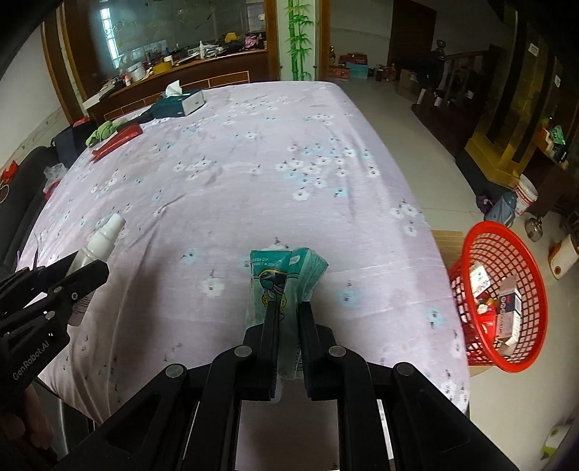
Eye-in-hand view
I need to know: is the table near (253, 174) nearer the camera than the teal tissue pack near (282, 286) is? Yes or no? No
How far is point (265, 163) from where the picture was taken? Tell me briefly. 32.4 cm or so.
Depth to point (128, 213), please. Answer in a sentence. It's about 28.9 cm away.
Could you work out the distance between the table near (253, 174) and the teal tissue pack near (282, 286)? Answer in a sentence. I get 23.3 cm.
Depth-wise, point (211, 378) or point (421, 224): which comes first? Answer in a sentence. It looks like point (211, 378) is nearer.
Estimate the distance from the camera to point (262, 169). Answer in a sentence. It's 31.6 cm away.
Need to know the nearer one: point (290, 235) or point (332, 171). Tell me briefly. Should be point (290, 235).
